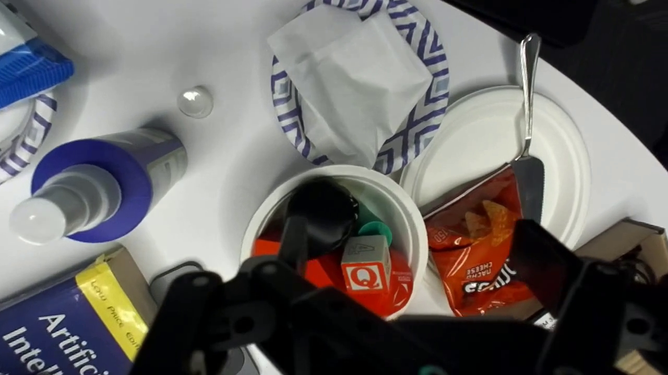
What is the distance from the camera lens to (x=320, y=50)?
0.287 m

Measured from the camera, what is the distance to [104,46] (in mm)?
286

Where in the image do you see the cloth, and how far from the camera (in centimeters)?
(358, 85), 30.1 centimeters

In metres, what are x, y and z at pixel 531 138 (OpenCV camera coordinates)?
(0.194, -0.050, 0.383)

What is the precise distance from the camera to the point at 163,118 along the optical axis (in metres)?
0.305

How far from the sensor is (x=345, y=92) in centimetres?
29.6

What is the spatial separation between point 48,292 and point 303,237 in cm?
24.1

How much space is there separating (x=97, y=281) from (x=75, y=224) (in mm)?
163

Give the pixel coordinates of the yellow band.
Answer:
(111, 305)

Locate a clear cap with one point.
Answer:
(195,102)

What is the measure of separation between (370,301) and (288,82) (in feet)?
0.577

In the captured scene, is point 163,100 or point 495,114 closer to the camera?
point 163,100

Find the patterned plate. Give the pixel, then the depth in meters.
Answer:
[423,117], 0.328 meters

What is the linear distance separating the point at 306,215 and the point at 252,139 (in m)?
0.097

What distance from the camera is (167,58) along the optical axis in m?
0.297

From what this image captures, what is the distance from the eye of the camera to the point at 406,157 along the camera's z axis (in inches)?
12.68

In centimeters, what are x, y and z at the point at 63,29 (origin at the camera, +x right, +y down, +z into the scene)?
(-19.8, -11.6, 27.8)

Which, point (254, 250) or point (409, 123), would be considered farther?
point (409, 123)

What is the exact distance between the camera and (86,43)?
283 millimetres

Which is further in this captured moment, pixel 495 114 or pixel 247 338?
pixel 495 114

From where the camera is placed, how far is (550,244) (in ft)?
0.439
